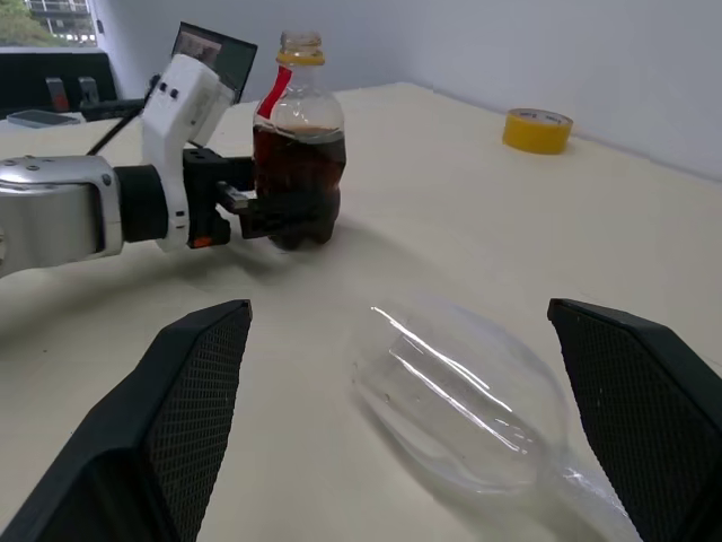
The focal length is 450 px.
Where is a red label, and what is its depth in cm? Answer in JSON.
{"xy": [284, 73], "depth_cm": 30.1}
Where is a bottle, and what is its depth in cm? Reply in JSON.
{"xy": [299, 141], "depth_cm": 31.0}
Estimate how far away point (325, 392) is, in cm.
25.5
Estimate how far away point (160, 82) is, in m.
0.284
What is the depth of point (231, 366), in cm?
8.8
